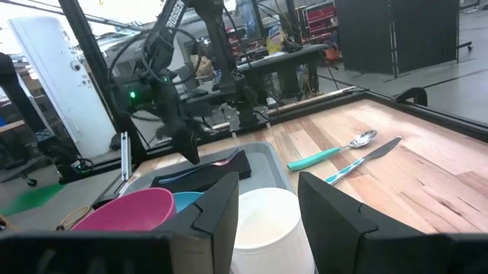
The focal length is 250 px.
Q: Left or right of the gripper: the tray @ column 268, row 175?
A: Right.
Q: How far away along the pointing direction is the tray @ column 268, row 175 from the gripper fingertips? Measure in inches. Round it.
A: 13 inches.
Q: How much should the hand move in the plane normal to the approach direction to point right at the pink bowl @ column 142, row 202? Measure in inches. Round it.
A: 6 inches to the left, 6 inches down.
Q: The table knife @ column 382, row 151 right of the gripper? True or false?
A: True.
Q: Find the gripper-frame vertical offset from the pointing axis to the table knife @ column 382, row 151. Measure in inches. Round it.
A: 5 inches down.
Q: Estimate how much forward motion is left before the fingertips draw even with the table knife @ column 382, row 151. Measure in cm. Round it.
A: 33 centimeters.
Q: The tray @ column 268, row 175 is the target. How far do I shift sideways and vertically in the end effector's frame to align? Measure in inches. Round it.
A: 2 inches to the right, 7 inches down.
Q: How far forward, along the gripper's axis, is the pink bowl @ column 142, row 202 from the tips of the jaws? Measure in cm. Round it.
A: 21 centimeters.
